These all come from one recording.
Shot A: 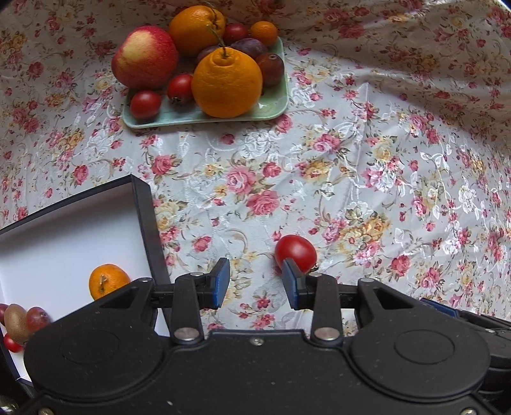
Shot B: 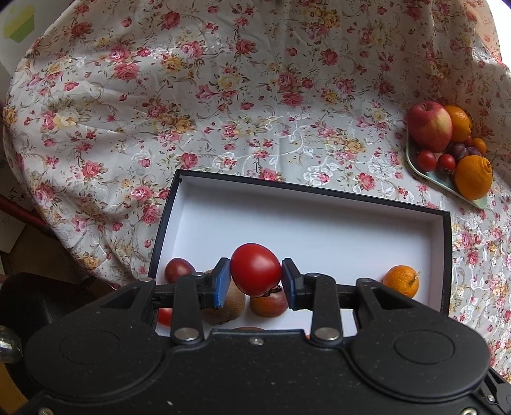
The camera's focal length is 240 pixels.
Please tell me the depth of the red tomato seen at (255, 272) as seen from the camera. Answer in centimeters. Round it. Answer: 14 centimeters
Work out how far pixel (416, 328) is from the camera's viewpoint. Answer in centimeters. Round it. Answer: 5 centimeters
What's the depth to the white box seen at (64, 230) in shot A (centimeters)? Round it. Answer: 19 centimeters
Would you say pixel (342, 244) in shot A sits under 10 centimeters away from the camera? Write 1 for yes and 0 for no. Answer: 0
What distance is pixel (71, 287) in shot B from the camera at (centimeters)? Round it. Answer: 49 centimeters
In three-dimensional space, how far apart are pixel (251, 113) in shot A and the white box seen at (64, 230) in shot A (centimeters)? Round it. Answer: 24 centimeters
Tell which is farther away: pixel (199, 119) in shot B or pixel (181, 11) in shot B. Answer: pixel (199, 119) in shot B
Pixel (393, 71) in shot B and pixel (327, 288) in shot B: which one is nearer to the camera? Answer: pixel (327, 288) in shot B
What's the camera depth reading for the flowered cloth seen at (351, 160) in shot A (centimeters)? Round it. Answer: 22 centimeters
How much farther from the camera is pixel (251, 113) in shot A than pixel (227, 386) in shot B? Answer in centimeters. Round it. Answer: 19 centimeters
